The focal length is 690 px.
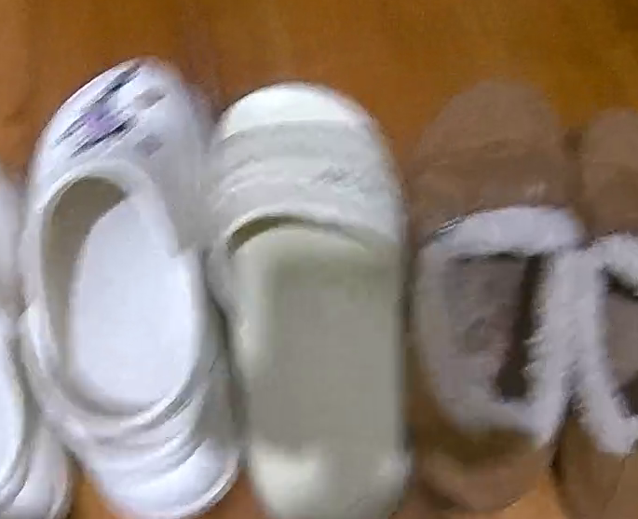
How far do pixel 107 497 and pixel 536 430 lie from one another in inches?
8.41

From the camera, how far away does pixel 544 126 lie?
0.375 m

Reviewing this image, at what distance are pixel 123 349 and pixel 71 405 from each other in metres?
0.039

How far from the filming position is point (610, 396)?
27.1 centimetres

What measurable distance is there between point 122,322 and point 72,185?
0.246 feet

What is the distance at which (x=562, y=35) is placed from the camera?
47.9 centimetres

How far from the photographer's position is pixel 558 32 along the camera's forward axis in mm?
481

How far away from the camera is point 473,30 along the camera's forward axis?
1.592 ft

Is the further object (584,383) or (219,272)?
(219,272)

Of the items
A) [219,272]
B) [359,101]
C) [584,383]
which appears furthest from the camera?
[359,101]

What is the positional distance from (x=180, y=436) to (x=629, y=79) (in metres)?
0.388

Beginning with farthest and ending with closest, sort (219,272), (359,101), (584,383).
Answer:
(359,101) > (219,272) > (584,383)

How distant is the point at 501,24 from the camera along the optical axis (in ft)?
1.597

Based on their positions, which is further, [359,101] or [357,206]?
[359,101]

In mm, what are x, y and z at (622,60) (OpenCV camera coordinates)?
(220, -156, 466)

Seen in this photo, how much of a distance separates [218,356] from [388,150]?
0.186 meters

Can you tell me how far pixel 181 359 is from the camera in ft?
1.039

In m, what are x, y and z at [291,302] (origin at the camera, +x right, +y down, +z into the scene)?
(-0.014, 0.021, 0.338)

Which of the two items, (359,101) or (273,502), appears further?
(359,101)

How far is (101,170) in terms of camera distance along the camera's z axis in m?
0.330

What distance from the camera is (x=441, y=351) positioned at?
11.53 inches

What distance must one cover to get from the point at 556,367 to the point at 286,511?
5.89 inches

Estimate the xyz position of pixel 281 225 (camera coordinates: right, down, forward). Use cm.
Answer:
(-1.8, -1.6, 33.5)
